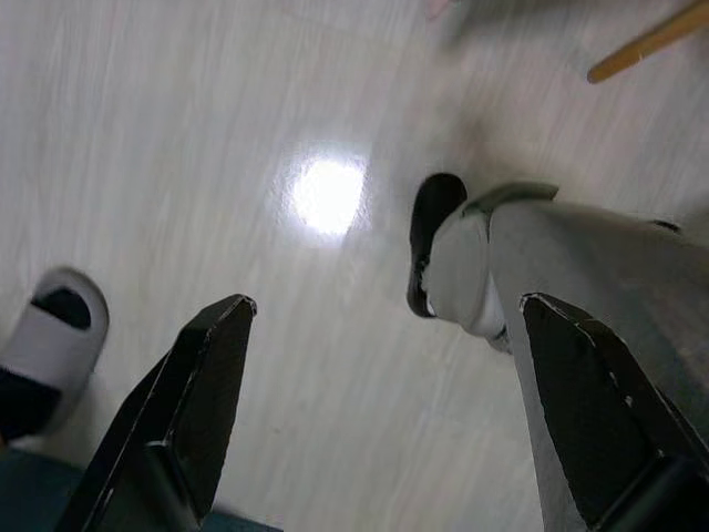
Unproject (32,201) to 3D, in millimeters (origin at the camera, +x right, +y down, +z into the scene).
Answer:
(-436, -83, 600)

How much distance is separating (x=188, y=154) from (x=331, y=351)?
328 mm

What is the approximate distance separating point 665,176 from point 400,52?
372 mm

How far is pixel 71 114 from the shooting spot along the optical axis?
57.5 cm

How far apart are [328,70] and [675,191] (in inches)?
18.44

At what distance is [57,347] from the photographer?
0.594m

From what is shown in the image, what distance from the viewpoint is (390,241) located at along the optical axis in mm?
606

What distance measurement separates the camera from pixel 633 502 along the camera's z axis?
68 millimetres

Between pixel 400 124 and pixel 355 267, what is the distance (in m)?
0.195

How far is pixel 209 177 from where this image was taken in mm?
591

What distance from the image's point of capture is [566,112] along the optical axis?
560 millimetres

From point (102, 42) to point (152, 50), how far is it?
6.3 cm

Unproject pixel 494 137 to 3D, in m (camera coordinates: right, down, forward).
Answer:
(0.173, -0.159, 0.570)

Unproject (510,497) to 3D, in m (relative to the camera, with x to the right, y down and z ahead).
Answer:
(0.230, 0.354, 0.679)

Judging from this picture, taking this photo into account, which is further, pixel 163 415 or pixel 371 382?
pixel 371 382

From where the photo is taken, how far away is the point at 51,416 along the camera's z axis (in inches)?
24.33

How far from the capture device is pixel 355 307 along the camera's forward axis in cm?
62.6

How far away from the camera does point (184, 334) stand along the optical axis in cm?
8.2

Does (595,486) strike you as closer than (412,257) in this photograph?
Yes

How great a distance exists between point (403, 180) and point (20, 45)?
506 mm
